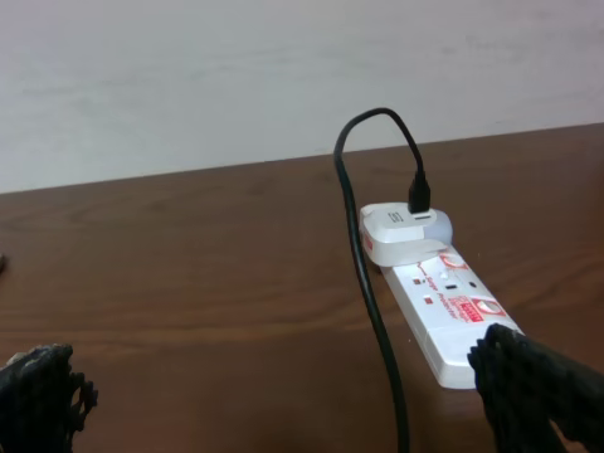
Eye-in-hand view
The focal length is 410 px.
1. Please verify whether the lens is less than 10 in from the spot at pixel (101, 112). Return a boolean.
false
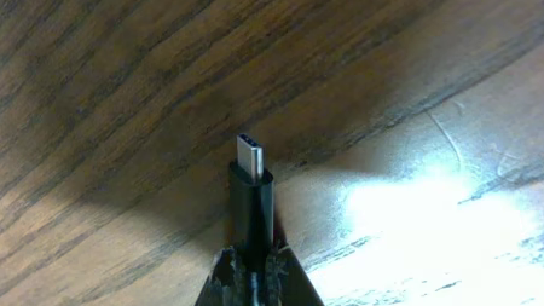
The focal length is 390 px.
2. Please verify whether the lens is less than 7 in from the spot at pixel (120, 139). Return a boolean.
true
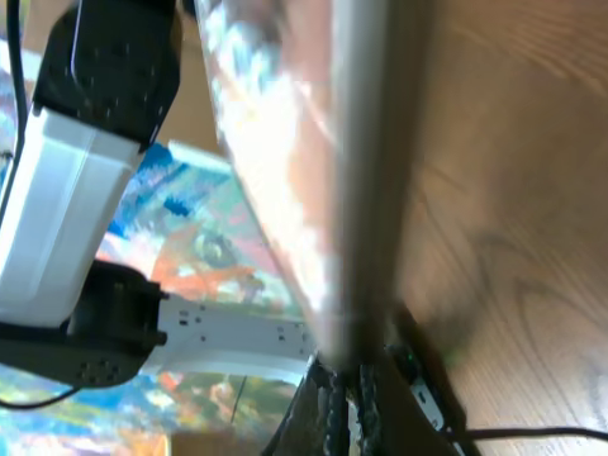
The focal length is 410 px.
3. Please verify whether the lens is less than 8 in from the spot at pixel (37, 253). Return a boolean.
false
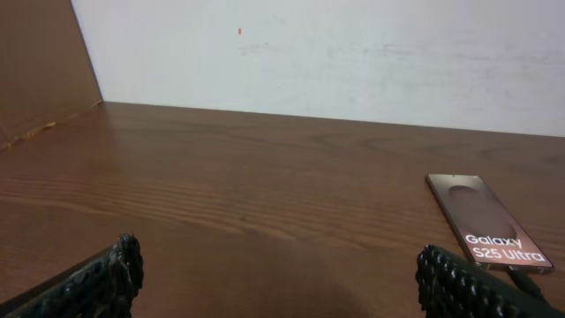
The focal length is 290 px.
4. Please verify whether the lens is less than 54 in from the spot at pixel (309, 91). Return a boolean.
true
